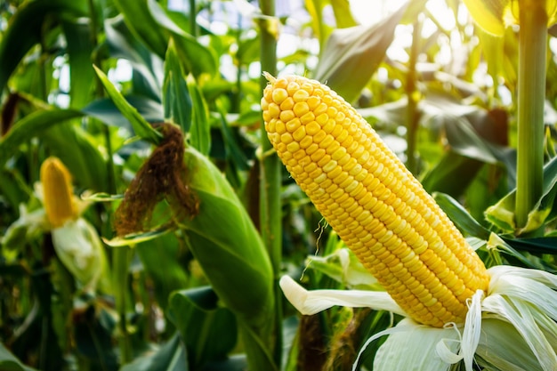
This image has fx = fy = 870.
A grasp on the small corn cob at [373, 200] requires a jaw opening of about 5 cm.
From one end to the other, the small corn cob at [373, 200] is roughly 17 cm.
